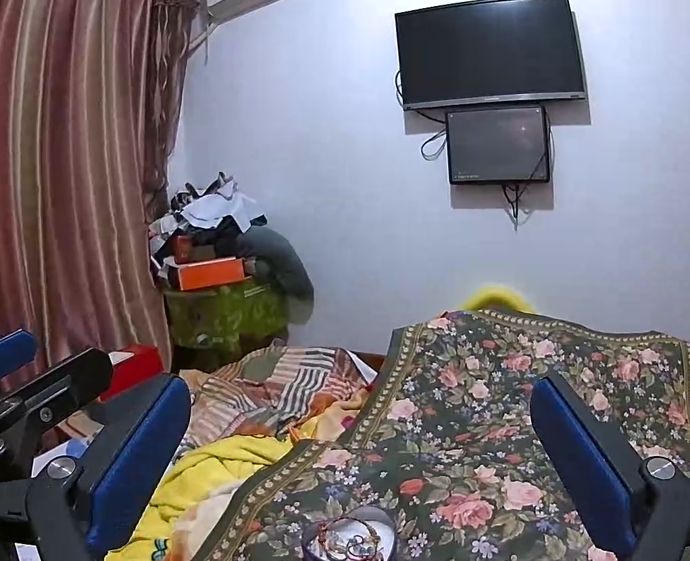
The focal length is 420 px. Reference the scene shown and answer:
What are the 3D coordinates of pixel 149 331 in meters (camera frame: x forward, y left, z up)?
(1.789, 0.908, -0.244)

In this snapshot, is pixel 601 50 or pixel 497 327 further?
pixel 601 50

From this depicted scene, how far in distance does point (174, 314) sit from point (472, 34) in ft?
5.747

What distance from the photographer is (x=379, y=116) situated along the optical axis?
167.3 cm

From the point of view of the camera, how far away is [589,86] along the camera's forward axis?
1248 mm

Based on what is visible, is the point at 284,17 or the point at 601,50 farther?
the point at 284,17

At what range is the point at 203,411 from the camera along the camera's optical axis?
0.971 m

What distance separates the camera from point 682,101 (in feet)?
3.527

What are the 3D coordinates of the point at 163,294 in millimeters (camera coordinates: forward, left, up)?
(1793, 830, -67)

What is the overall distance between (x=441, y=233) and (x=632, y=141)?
2.845ft

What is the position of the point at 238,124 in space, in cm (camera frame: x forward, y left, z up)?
(201.1, 55.3, 79.9)

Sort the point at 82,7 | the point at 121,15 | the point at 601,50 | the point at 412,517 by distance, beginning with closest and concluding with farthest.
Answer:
the point at 412,517 < the point at 601,50 < the point at 82,7 < the point at 121,15

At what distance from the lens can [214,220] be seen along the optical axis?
5.655 ft

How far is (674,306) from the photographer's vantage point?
1.258m

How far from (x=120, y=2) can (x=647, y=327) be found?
2.948 metres

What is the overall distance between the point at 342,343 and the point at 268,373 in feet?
2.452

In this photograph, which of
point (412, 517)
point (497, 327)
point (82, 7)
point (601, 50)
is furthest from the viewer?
point (82, 7)

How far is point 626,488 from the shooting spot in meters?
0.069

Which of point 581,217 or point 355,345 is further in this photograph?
point 355,345

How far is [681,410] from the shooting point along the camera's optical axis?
0.619 metres

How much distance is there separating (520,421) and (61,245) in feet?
5.975

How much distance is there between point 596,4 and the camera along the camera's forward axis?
3.729 feet

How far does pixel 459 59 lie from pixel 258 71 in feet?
3.407
